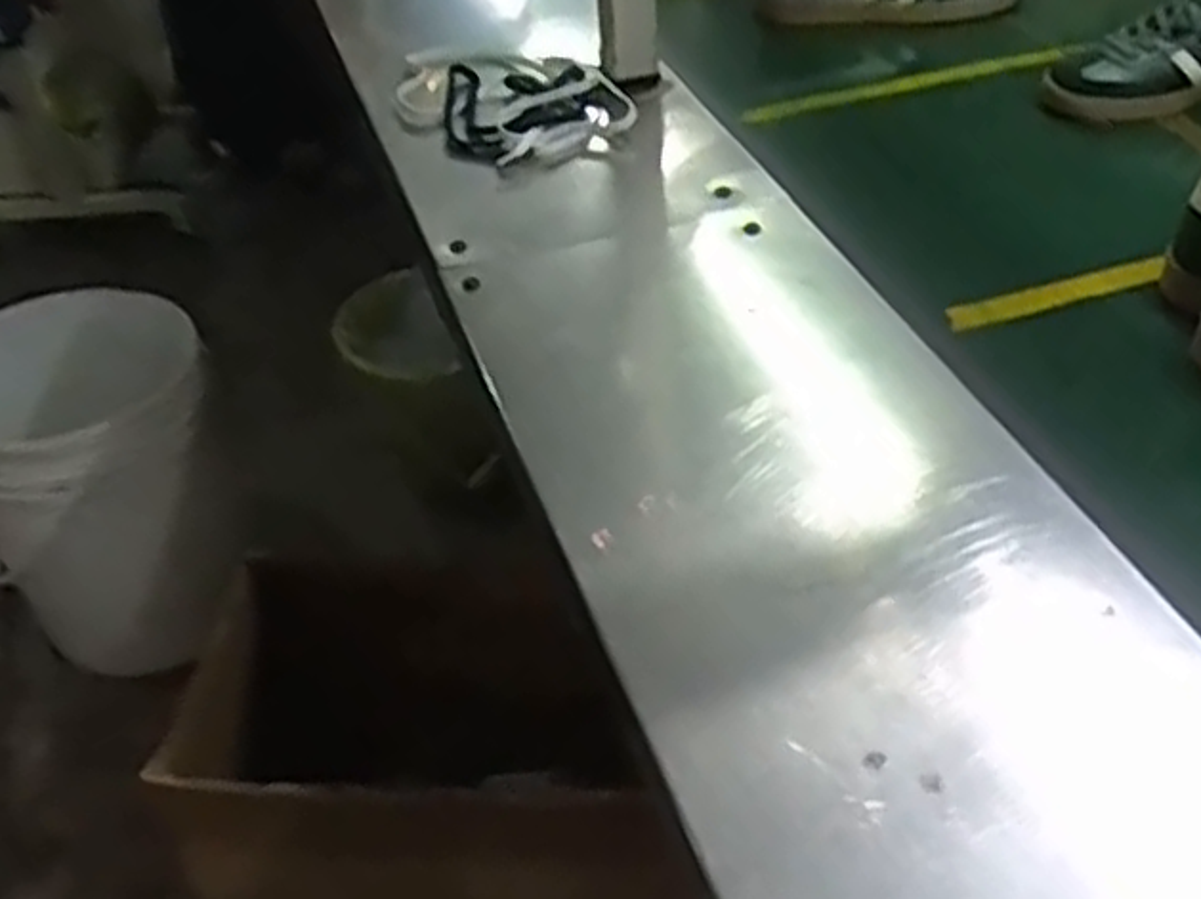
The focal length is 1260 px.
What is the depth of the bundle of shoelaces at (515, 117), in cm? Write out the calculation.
Edge pixels: (393, 101), (637, 121)
Real span ≈ 21.1 cm
Span in pixels = √((637 - 393)² + (121 - 101)²) = 245 px
Depth = focal length × real span / span in pixels = 1260 × 21.1 / 245 = 108.5 cm
